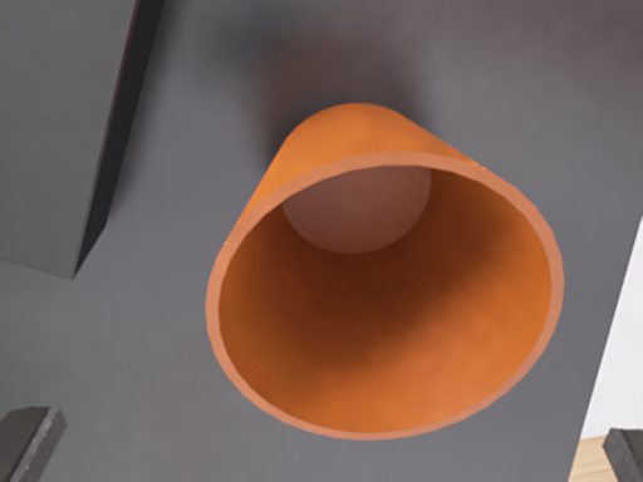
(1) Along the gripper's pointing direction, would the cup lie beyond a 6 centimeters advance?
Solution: yep
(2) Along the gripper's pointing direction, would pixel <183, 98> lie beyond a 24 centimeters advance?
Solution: nope
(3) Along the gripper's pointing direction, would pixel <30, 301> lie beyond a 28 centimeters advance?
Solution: nope
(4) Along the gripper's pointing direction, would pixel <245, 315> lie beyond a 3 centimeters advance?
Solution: yep
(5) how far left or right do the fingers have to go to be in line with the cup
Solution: 1.7 centimeters right
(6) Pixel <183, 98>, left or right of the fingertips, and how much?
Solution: 5.4 centimeters left
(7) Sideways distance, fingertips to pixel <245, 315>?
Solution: 2.6 centimeters left
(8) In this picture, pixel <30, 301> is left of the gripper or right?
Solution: left
